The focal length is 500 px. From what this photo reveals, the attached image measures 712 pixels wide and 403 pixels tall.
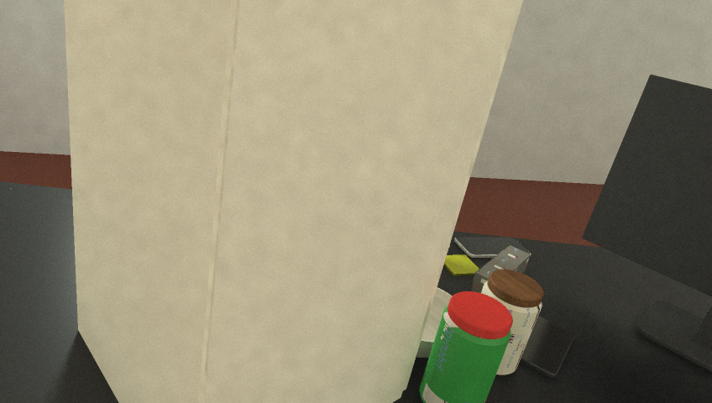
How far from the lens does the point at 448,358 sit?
59.2cm

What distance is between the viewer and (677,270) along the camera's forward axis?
35.62 inches

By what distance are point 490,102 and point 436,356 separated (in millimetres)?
311

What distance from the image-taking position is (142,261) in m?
0.437

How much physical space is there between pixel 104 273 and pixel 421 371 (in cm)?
42.7

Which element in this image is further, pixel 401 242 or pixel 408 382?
pixel 408 382

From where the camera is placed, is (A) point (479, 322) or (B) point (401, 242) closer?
(B) point (401, 242)

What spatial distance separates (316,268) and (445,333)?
24.6 centimetres

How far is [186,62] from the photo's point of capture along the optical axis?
323mm

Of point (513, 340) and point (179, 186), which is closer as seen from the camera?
point (179, 186)

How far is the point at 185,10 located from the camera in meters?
0.313

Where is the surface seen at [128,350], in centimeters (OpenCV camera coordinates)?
(-22.9, 15.0, 50.3)

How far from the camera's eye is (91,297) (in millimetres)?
575

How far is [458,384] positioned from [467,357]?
42mm

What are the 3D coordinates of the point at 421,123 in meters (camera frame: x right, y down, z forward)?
(0.056, -0.067, 0.432)

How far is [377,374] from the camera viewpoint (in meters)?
0.573

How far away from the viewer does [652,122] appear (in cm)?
88.9
